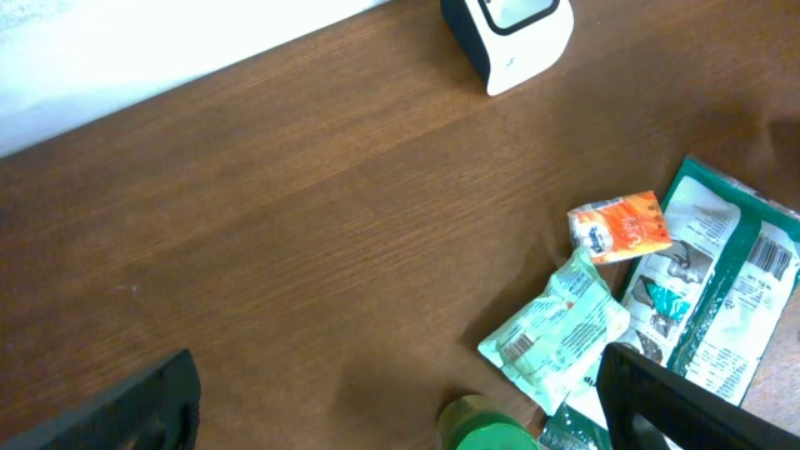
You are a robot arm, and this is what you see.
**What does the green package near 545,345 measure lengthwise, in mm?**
113 mm

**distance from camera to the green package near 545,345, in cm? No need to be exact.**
34 cm

